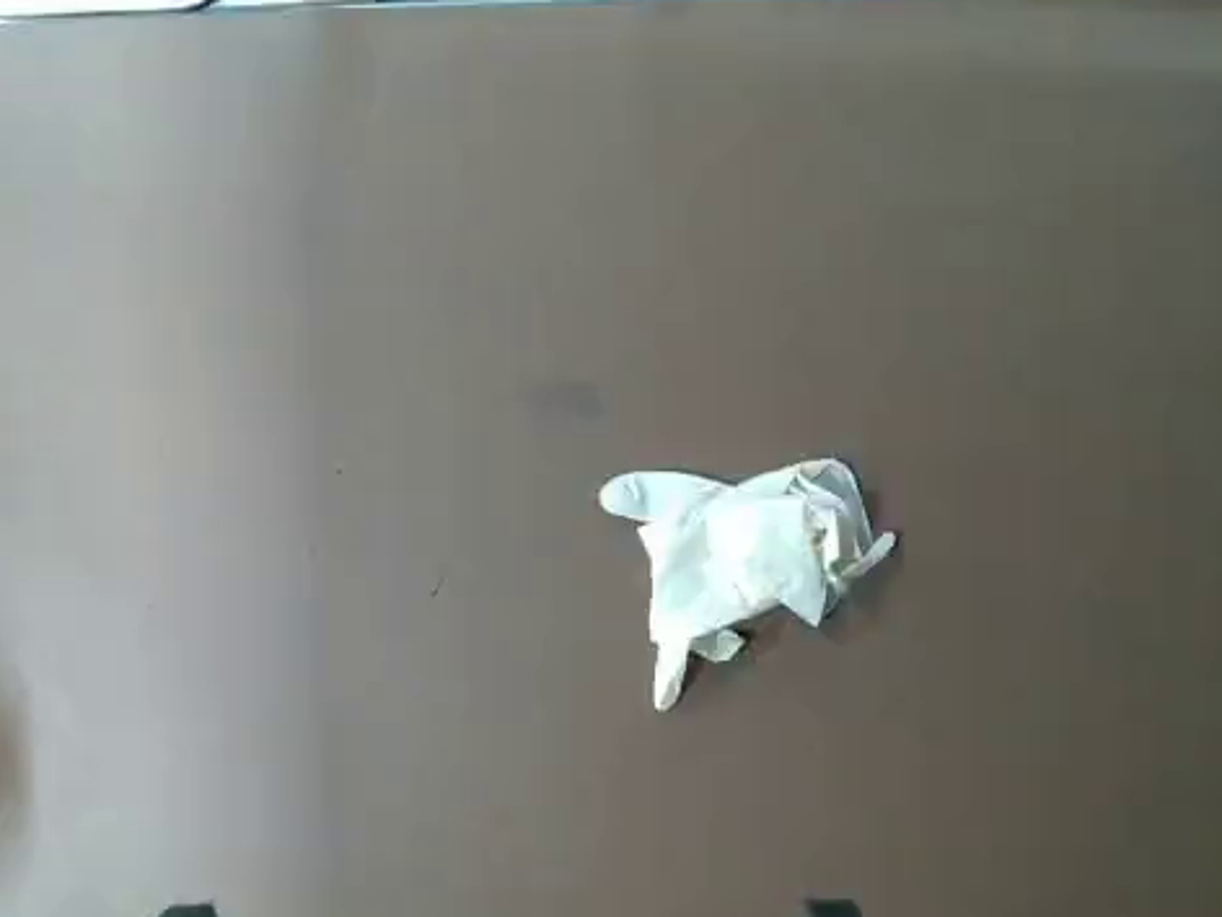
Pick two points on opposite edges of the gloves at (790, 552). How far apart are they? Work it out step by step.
Actual size ≈ 15.1 cm
Edge pixels: (650, 590), (872, 531)
Size in the image = sqrt((872 - 650)^2 + (590 - 531)^2) = 230 px
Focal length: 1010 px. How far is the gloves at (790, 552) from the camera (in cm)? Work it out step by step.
Distance = focal length * actual size / size in the image = 1010 * 15.1 / 230 = 66.3 cm
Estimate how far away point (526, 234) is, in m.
0.660
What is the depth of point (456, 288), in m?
0.661
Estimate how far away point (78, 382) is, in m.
0.666
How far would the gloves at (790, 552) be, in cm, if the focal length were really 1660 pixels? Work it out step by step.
Distance = focal length * actual size / size in the image = 1660 * 15.1 / 230 = 109.0 cm
